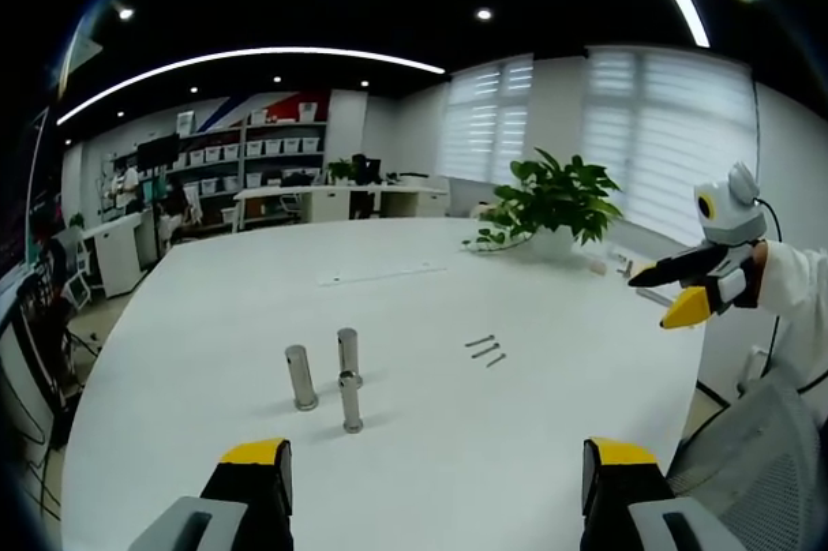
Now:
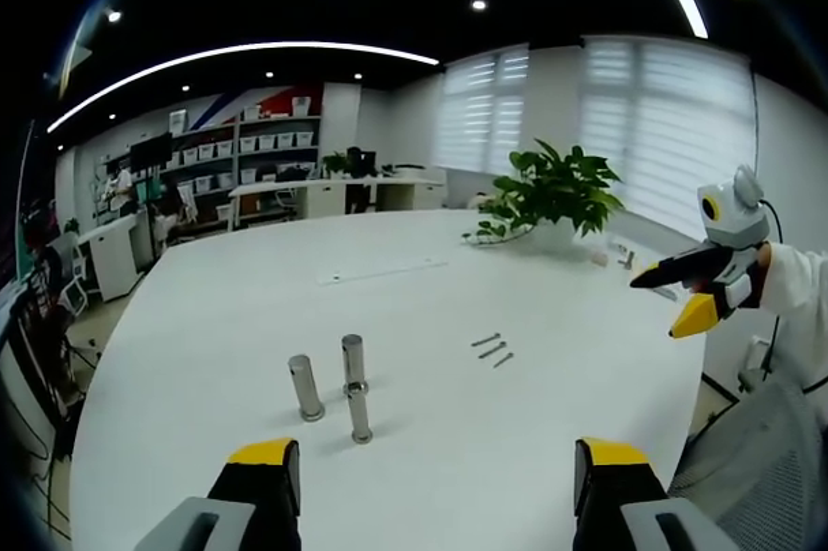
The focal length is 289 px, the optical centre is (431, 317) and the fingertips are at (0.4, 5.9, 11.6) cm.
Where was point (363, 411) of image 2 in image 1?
[354, 401]
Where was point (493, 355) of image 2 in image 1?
[486, 355]
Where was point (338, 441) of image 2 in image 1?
[330, 429]
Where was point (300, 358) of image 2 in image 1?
[297, 347]
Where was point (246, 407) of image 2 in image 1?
[242, 397]
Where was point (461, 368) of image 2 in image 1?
[456, 368]
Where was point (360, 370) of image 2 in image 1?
[354, 362]
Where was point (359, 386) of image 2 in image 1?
[351, 374]
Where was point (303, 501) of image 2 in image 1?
[295, 500]
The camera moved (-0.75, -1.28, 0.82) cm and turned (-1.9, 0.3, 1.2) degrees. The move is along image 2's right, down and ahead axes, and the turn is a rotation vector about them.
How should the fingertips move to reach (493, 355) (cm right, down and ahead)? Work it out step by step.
Match in image 1: (486, 355)
Lens distortion: small
With the camera's turn undone = (486, 355) rotated by (1.9, -0.3, -1.2) degrees = (485, 344)
Disparity in y = 344 - 355 = -11 px
Pixels from centre = 344 - 317 = 27 px
Depth = (focal length × move down - pixels from centre × move ahead) / disparity = (289 × (-1.28) - 27 × 0.82) / (-11) = (-369.92 - 22.14) / (-11) = -392.06 / (-11) = 35.6 cm
Right of the camera = (x - centre x) × depth / focal length = (493 - 431) × 35.6 / 289 = 7.6 cm
Down from the camera = (y - centre y) × depth / focal length = (355 - 317) × 35.6 / 289 = 4.7 cm
Offset = (right, down, depth) - fingertips = (7.6, 4.7, 35.6) - (0.4, 5.9, 11.6) = (7.2, -1.2, 24.0) cm
Would the fingertips close on that exact spot? no
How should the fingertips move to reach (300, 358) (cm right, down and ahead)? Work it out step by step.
Match in image 1: (297, 347)
Lens distortion: small
With the camera's turn undone = (297, 347) rotated by (1.9, -0.3, -1.2) degrees = (296, 340)
Disparity in y = 340 - 358 = -18 px
Pixels from centre = 340 - 317 = 23 px
Depth = (focal length × move down - pixels from centre × move ahead) / disparity = (289 × (-1.28) - 23 × 0.82) / (-18) = (-369.92 - 18.86) / (-18) = -388.78 / (-18) = 21.6 cm
Right of the camera ≈ -10.6 cm
Down from the camera ≈ 3.3 cm
Offset = (right, down, depth) - fingertips = (-10.6, 3.3, 21.6) - (0.4, 5.9, 11.6) = (-11.0, -2.6, 10.0) cm
Would the fingertips close on that exact spot? no
